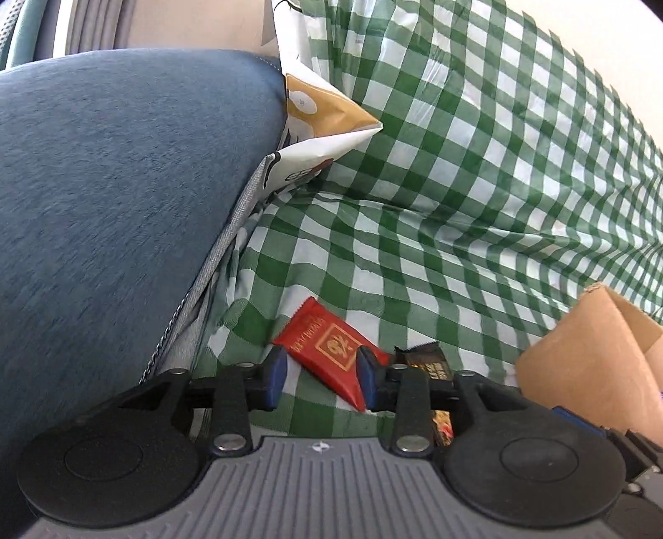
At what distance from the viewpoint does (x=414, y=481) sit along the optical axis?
0.155 ft

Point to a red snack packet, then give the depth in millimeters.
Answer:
(331, 348), 214 millimeters

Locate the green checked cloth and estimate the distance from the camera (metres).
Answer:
[436,232], 0.428 metres

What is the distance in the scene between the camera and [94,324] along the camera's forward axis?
0.241 feet

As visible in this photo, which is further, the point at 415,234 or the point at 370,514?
the point at 415,234

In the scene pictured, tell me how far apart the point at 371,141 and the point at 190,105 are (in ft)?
0.85

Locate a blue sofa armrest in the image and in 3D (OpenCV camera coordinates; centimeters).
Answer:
(110, 199), at (-7.3, -2.4, 8.2)

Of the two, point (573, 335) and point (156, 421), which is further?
point (573, 335)

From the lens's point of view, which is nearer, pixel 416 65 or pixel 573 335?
pixel 573 335

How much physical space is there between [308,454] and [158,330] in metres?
0.12

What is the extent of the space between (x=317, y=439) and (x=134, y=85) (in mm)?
162

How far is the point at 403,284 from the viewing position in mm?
315

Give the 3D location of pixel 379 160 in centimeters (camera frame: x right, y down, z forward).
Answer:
(6.1, -13.7, 37.2)

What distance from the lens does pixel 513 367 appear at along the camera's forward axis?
284 mm

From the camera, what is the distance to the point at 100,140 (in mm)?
81

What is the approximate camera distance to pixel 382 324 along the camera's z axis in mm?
262

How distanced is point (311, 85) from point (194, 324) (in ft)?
0.76

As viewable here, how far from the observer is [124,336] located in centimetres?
9.5

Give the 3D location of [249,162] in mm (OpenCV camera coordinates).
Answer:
(-58, -77, 209)

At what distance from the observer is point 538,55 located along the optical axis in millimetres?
319
